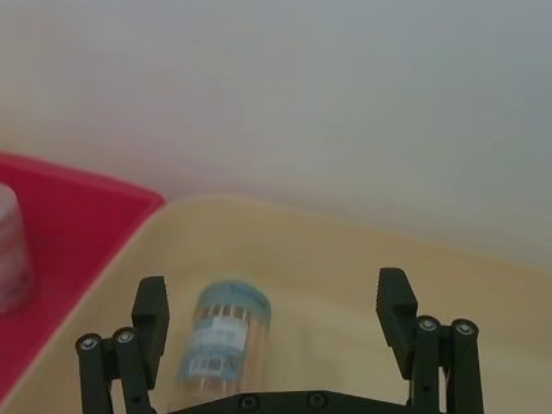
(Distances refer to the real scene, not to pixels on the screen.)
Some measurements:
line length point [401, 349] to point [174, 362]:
21.1 centimetres.
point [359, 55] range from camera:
31.9 centimetres.
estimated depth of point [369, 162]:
37.2 centimetres.
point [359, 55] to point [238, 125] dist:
11.1 centimetres.
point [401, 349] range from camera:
15.5 centimetres.
